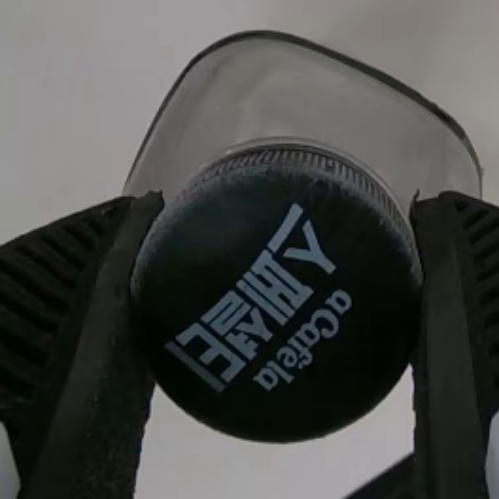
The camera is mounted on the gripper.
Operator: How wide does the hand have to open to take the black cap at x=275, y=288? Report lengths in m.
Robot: Best guess: 0.037 meters.
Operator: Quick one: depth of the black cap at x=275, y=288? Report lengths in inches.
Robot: The camera is 3.8 inches from the black cap at x=275, y=288.
